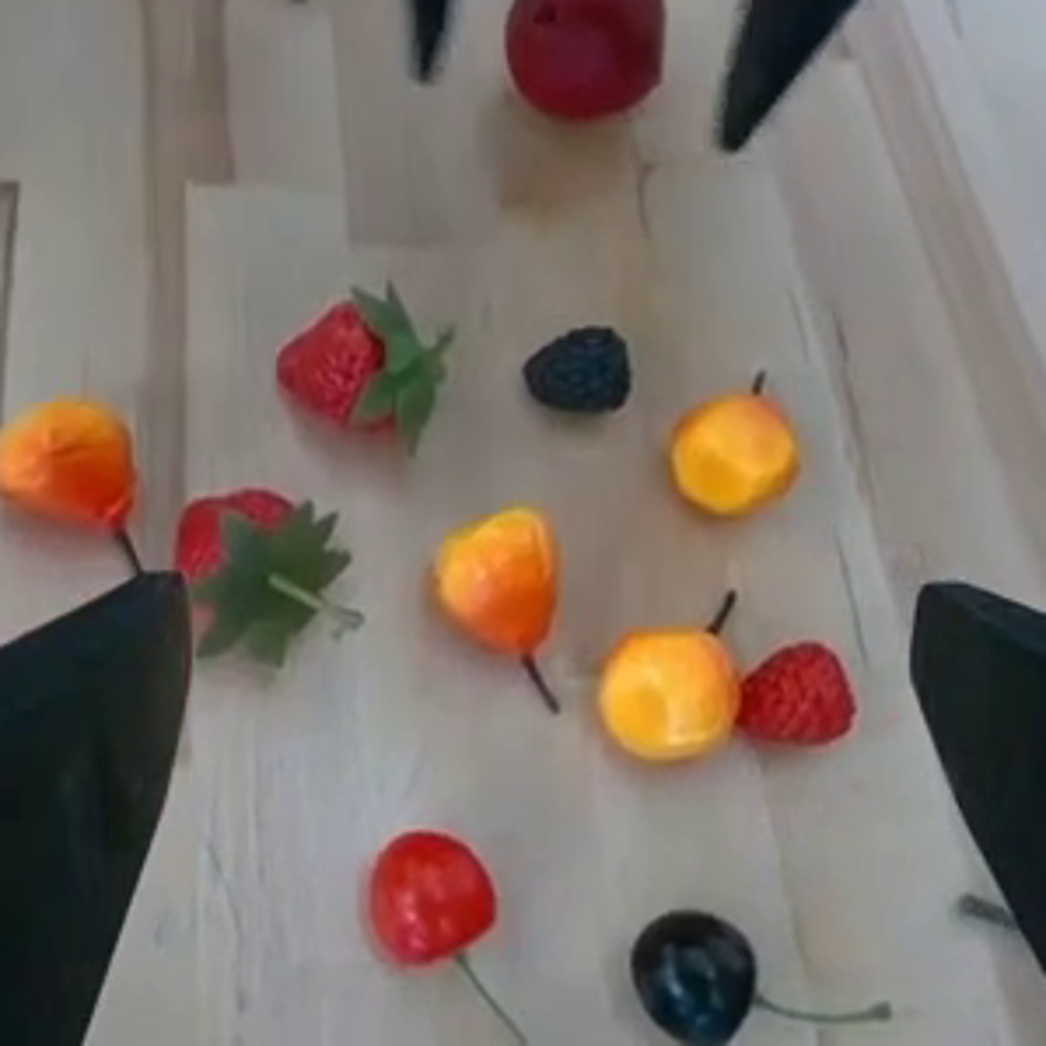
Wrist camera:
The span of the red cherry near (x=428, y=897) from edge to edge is 0.026 metres.
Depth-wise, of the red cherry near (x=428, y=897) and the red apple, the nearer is the red cherry.
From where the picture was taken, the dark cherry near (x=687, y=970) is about 0.225 metres away.
